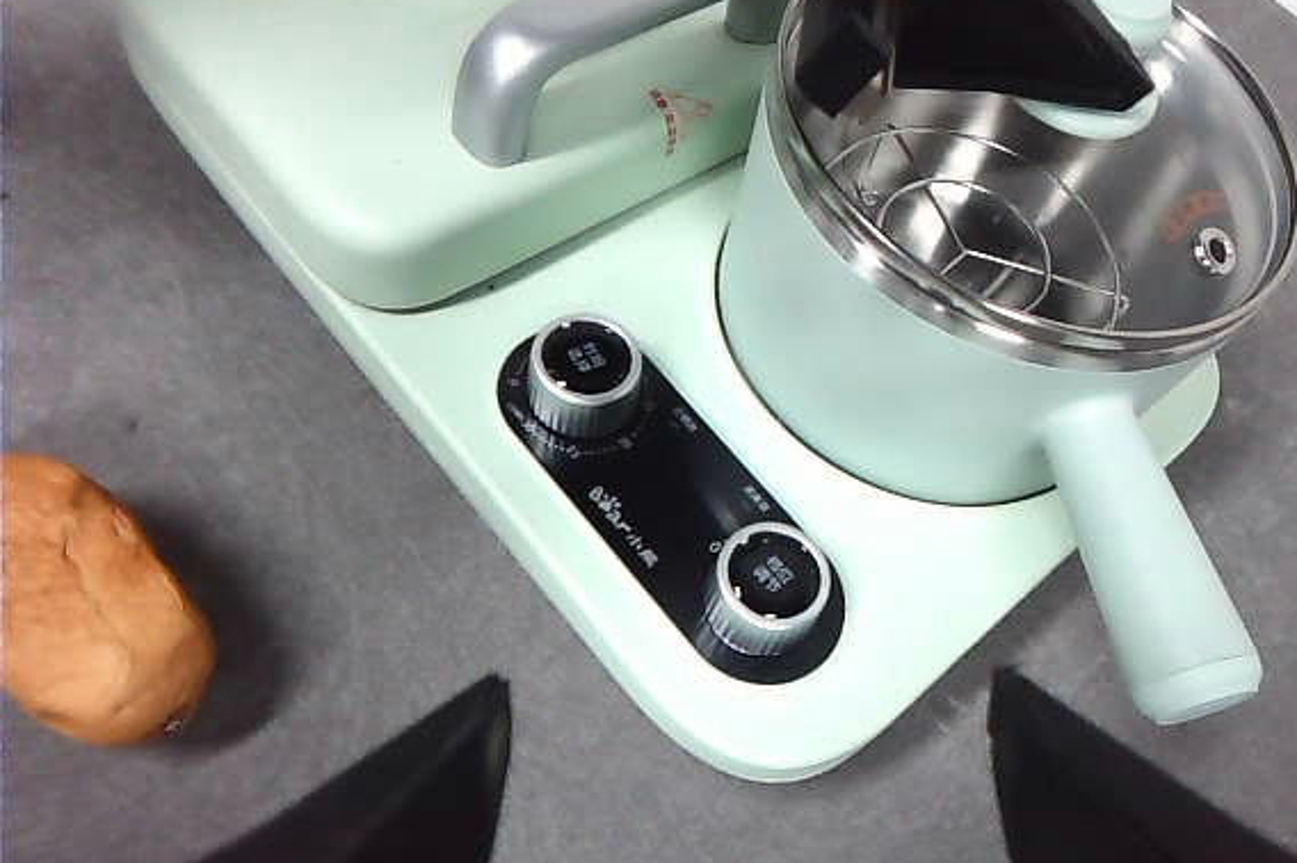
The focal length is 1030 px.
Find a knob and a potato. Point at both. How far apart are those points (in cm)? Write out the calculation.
Knob: at (585, 366), depth ≈ 30.4 cm
Potato: at (108, 647), depth ≈ 26.7 cm
Difference in the image plane ≈ 14.0 cm
Depth difference = 30.4 - 26.7 = 3.7 cm
Total distance = sqrt(difference in the image plane^2 + depth difference^2) = sqrt(14.0^2 + 3.7^2) = 14.5 cm
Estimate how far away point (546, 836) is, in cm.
31.0
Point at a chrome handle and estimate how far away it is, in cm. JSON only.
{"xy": [560, 23], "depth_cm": 29.7}
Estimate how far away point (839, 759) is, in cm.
28.8
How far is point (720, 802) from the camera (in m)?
0.326
